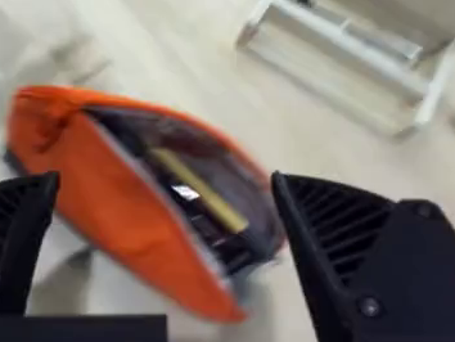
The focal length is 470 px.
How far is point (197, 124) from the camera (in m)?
0.319
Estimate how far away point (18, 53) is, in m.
0.429
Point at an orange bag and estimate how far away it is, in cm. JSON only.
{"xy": [165, 199], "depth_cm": 31.1}
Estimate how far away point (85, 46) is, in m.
0.441
